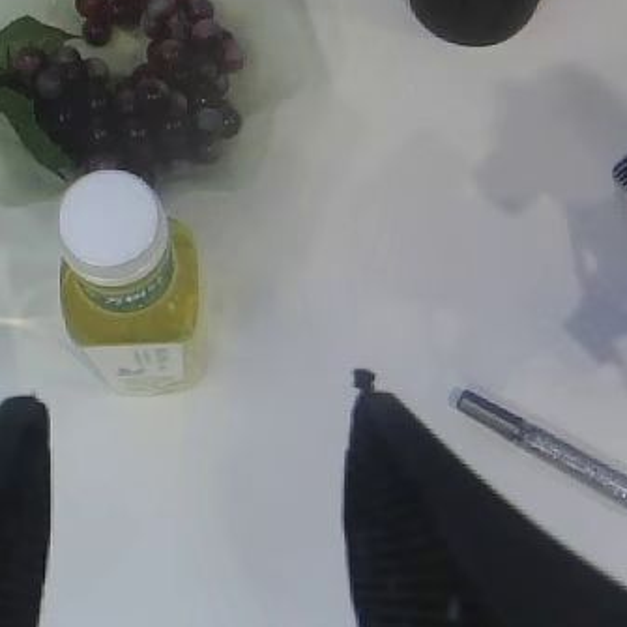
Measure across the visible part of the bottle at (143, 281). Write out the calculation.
Actual span ≈ 5.9 cm
Endpoints: (60, 287), (198, 278)
Apparent span = √((198 - 60)² + (287 - 278)²) = 138 px
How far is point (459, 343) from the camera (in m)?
0.511
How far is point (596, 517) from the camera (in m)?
0.475
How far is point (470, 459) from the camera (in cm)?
48.9
